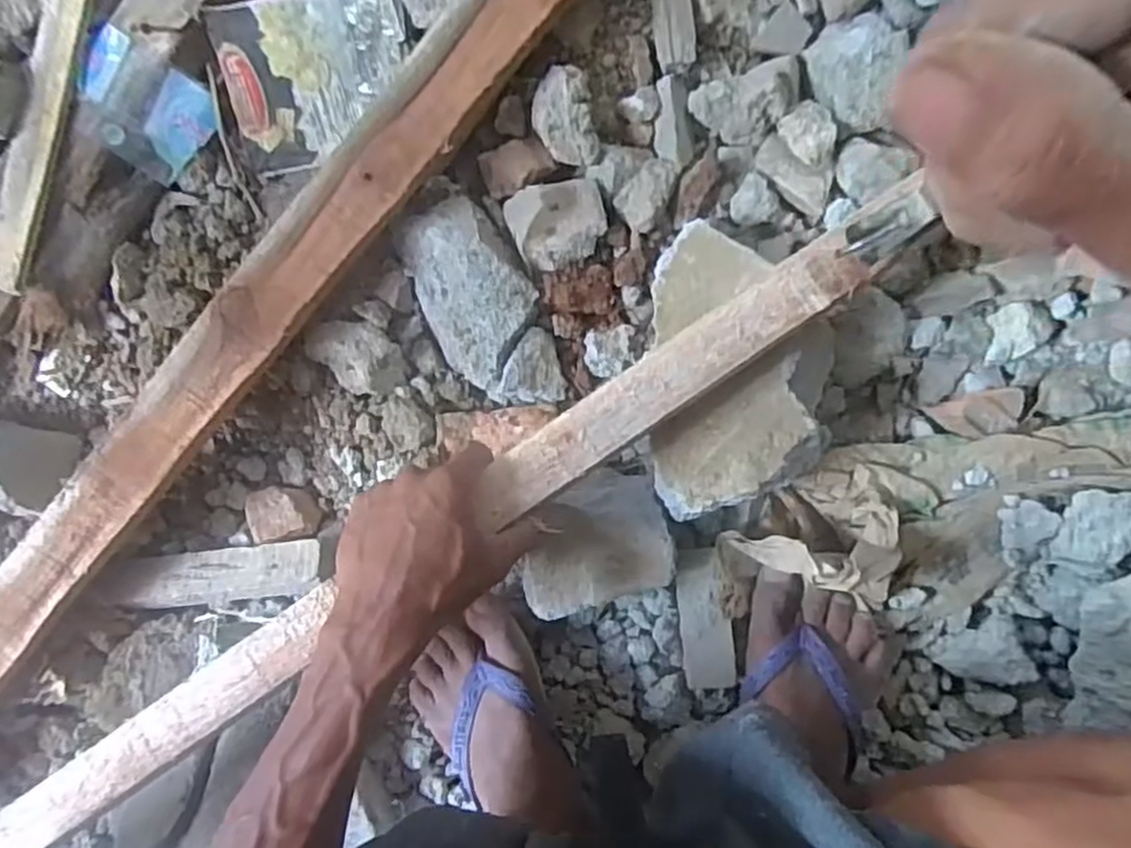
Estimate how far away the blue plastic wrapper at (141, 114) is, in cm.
53.6
